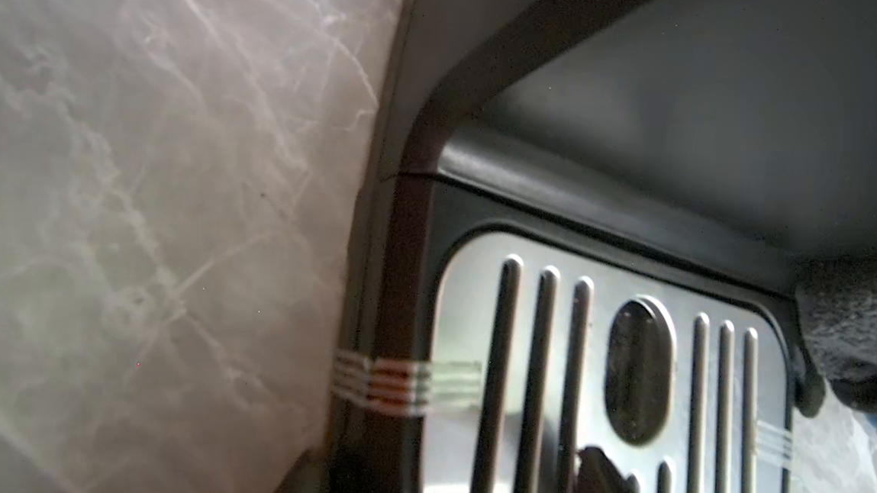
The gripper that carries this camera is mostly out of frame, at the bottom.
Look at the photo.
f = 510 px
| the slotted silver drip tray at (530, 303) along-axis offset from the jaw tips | 2.2 centimeters |
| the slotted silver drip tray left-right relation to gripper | right |
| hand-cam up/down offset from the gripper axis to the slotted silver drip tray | up: 2.0 centimeters |
